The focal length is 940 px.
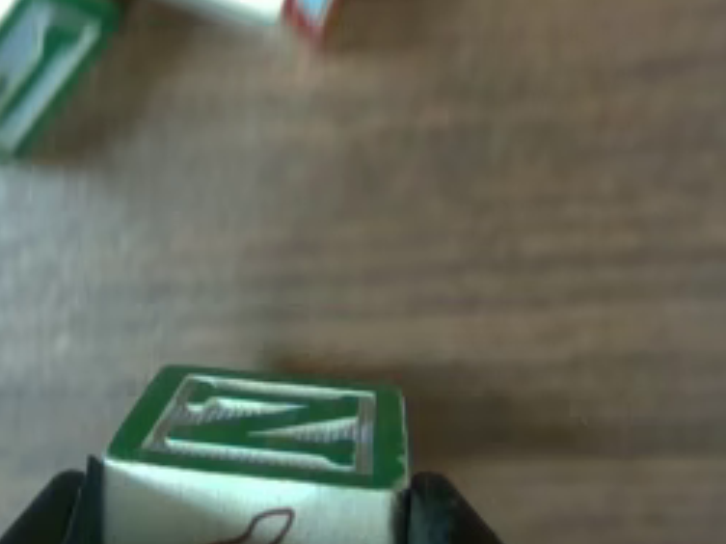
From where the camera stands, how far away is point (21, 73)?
116 mm

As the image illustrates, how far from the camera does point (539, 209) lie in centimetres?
13.0

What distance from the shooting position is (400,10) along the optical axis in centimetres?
12.9

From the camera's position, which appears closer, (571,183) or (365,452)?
(365,452)

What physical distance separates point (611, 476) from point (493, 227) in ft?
0.12

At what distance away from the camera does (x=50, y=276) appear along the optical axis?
13.7 centimetres

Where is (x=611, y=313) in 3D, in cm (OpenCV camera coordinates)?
(3.3, 0.5, 13.1)

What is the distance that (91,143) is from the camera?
0.442 ft

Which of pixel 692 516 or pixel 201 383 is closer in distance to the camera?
pixel 201 383

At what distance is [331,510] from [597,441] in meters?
0.06

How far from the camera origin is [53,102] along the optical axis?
13.1 centimetres

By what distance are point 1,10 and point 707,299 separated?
9.7 centimetres

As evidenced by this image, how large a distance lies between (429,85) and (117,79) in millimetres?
45

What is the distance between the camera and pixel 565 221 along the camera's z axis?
0.427 ft

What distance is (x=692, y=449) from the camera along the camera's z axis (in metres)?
0.13

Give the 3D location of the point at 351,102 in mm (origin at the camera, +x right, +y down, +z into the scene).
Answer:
(-2, -24, 131)

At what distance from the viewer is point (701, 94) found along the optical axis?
0.13m

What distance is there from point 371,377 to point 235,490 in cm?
4.8

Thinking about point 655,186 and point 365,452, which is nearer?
point 365,452

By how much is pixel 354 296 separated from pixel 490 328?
0.062 ft

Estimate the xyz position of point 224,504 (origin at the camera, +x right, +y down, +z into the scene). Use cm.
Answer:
(-1.3, 2.1, 8.8)
